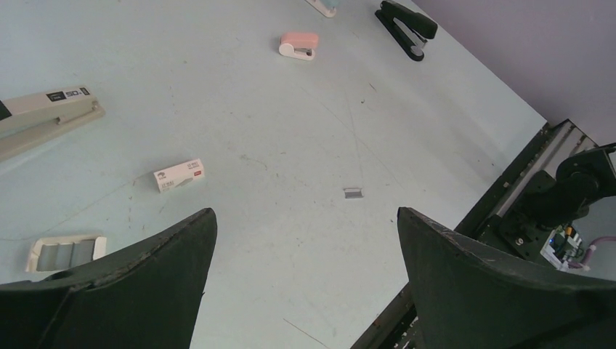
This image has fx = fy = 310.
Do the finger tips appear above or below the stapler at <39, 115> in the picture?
In the picture, the finger tips are below the stapler at <39, 115>.
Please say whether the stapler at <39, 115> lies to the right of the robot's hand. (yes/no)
No
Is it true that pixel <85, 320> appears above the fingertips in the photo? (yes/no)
No.
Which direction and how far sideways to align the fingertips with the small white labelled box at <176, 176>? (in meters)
About 0.152 m left.
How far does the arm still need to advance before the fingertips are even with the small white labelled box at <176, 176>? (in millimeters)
About 148 mm along the axis.
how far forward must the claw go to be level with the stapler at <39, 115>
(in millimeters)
186 mm along the approach axis.
